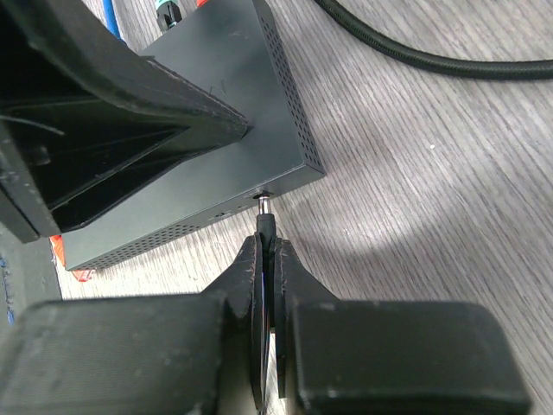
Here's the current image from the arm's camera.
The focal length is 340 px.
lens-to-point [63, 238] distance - 19.8 centimetres
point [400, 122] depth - 14.1 centimetres
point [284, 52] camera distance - 17.0 centimetres
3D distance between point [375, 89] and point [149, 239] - 13.2 centimetres
